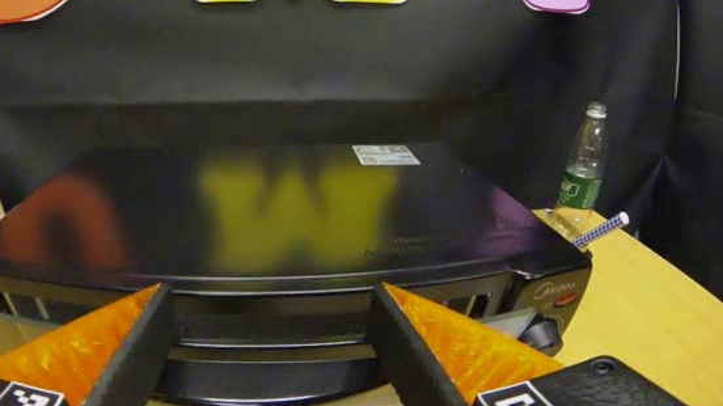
Q: Tell me the distance from the viewpoint to point (84, 253).
A: approx. 166 mm
Q: Please determine how far apart point (84, 253) and point (117, 77) are.
A: approx. 451 mm
Q: am i right that point (629, 36) is further from camera than point (117, 77)
A: yes
Q: what depth is point (305, 54) at
A: approx. 549 mm
Q: What distance separates point (588, 286) from the camera?
A: approx. 430 mm
